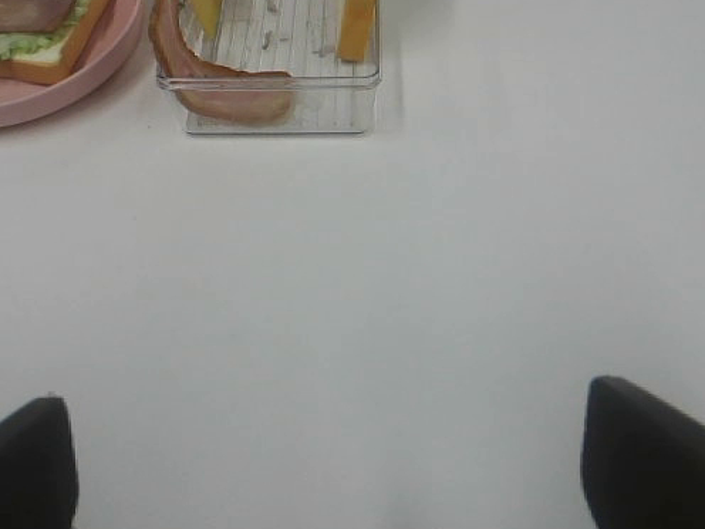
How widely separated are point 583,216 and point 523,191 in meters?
0.035

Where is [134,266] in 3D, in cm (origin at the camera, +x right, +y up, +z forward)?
(-11.8, -0.1, 37.9)

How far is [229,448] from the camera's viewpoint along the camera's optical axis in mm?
325

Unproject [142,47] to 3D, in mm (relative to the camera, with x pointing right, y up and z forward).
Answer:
(-144, 149, 482)

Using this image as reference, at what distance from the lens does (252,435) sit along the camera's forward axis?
0.329m

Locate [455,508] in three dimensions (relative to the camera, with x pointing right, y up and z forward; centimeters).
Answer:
(4.4, -10.5, 31.2)

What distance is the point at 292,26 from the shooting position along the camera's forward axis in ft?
1.655

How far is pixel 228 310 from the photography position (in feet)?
1.196

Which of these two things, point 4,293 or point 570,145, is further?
point 570,145

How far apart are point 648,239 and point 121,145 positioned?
306mm

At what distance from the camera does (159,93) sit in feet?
1.493

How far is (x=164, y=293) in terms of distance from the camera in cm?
36.9

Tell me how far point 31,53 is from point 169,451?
0.923 ft

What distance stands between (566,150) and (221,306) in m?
0.220

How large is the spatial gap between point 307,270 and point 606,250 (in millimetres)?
158

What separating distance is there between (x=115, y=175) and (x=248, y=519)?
21.6 centimetres

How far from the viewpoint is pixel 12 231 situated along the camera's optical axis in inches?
15.42

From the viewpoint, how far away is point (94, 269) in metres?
0.378

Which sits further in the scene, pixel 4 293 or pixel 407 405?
pixel 4 293

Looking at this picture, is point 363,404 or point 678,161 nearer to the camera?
point 363,404

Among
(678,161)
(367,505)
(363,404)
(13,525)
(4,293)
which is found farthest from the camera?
(678,161)

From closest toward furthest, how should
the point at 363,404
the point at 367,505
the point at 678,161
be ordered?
the point at 367,505, the point at 363,404, the point at 678,161

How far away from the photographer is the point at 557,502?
12.37 inches
